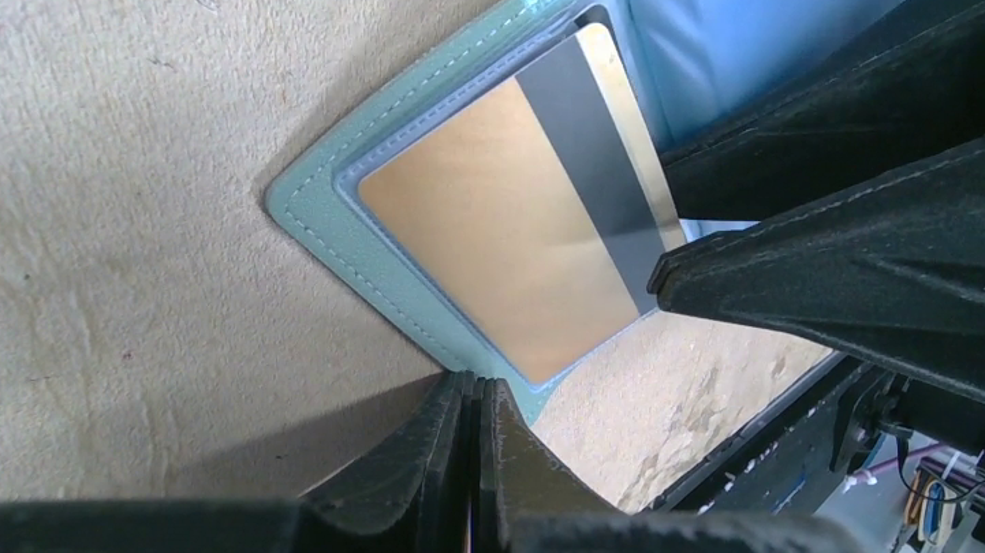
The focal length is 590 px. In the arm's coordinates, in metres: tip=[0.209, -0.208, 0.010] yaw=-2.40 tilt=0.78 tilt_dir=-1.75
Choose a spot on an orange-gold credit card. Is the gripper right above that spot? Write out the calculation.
Orange-gold credit card: pixel (522, 202)
Where the gripper would land: (460, 374)
Offset right in the image ≈ 0.008 m
Offset up in the image ≈ 0.047 m
Image right, in the arm's axes = (cos(yaw), sin(yaw)) = (cos(-2.40), sin(-2.40)) = (-0.737, -0.675)
Image up, in the arm's axes = (-sin(yaw), cos(yaw)) = (0.675, -0.737)
Move = offset right * image right + offset up * image up = 0.008 * (-0.737, -0.675) + 0.047 * (0.675, -0.737) = (0.026, -0.040) m
Target = tip + move = (0.209, -0.208) + (0.026, -0.040) = (0.235, -0.248) m
Distance to move = sqrt(0.026^2 + (-0.040)^2) = 0.048 m
Lined up (within 0.02 m)? 0.048 >= 0.02, so no
